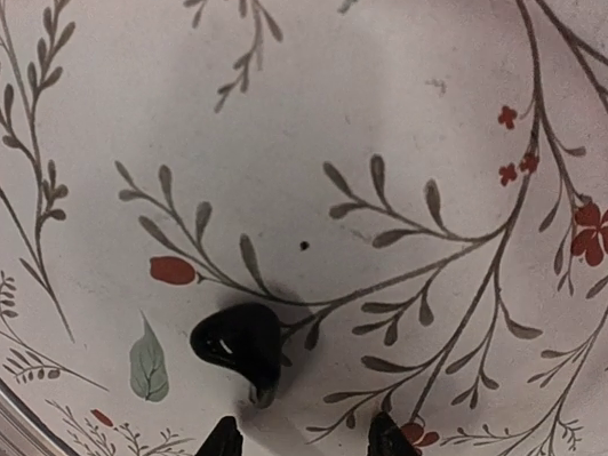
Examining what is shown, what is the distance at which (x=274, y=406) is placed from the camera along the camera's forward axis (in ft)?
0.304

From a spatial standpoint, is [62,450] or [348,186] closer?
[348,186]

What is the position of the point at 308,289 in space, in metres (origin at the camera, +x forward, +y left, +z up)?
(0.078, -0.001, -0.012)

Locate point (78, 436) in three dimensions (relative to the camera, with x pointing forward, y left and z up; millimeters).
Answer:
(113, 83, -77)

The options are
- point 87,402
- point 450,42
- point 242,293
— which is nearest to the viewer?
point 450,42

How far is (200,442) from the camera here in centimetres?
10.3

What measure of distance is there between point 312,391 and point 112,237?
5.9 centimetres

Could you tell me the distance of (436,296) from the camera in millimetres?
76

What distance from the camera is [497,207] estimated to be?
67 mm

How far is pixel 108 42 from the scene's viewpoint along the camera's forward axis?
6.1cm

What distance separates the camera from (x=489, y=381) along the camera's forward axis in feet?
0.275

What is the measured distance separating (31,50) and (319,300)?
0.267 ft

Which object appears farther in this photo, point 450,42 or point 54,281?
point 54,281

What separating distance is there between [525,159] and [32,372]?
0.489 ft

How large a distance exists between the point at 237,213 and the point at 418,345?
0.048m

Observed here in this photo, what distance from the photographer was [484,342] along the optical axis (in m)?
0.079

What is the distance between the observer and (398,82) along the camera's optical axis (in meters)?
0.061

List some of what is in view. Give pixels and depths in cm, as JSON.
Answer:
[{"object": "desk", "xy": [412, 132], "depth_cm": 6.4}]
